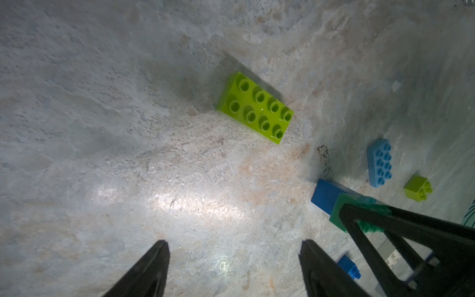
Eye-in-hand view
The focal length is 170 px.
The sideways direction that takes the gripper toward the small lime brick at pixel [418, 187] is right.
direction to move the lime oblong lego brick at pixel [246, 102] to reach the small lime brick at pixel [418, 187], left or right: right
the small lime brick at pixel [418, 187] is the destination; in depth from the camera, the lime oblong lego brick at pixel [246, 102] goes farther
